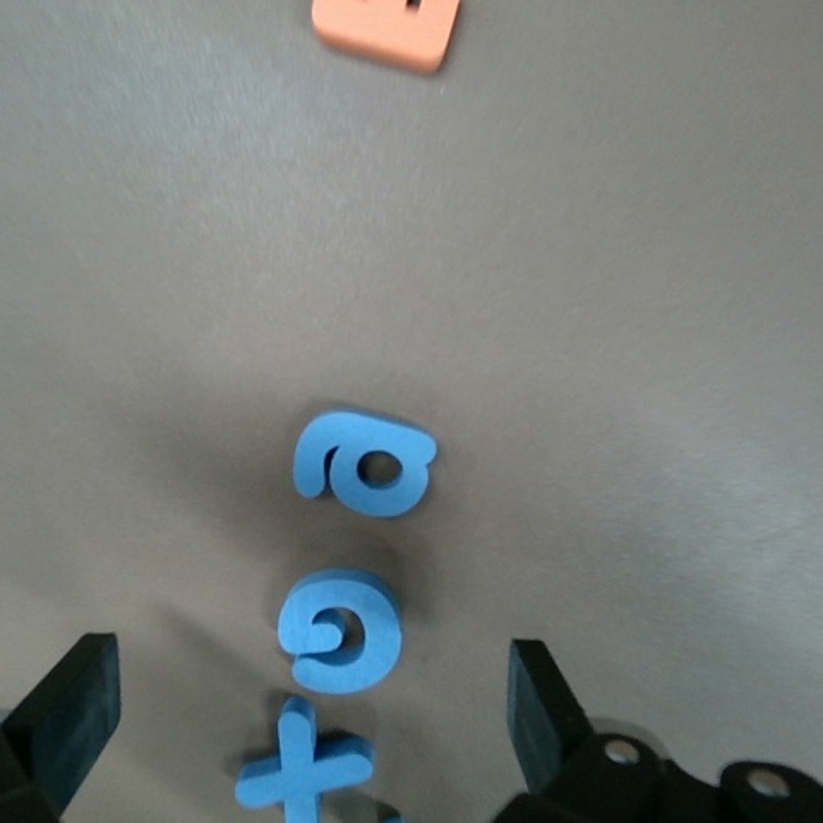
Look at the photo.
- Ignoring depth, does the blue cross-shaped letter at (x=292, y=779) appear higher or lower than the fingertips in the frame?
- Lower.
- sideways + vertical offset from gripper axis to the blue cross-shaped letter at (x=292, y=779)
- Left 0.7 centimetres / down 3.5 centimetres.
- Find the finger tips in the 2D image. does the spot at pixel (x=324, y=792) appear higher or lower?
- Lower.
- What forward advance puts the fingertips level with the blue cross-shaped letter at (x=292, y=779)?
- 1.0 centimetres.
